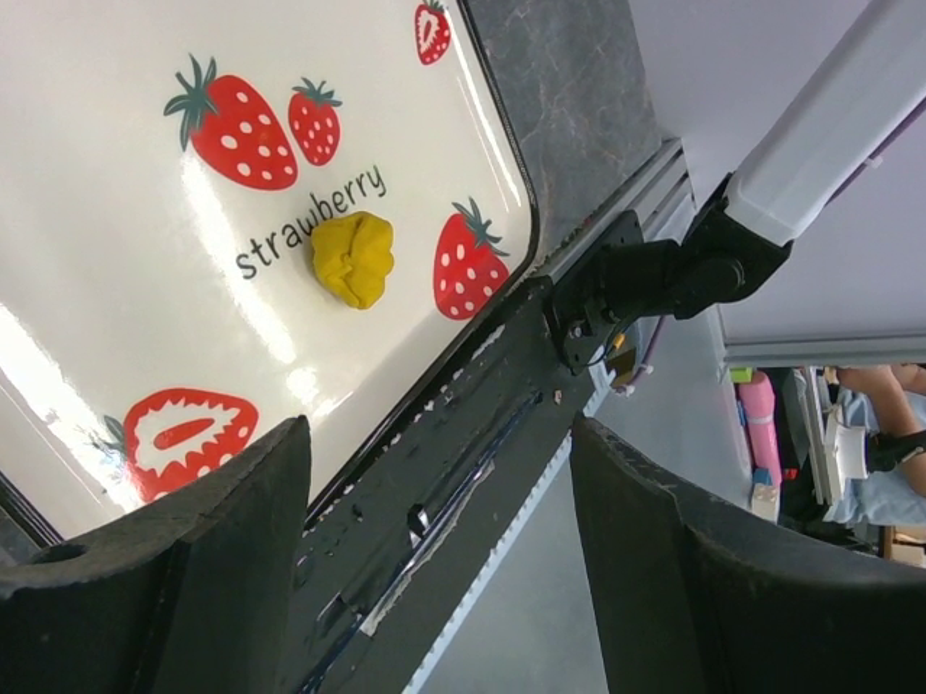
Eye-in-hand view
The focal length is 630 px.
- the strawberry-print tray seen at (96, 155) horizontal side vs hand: left
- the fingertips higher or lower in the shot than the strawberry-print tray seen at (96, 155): lower
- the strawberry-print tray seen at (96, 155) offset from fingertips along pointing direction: 118 mm
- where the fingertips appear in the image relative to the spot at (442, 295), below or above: below
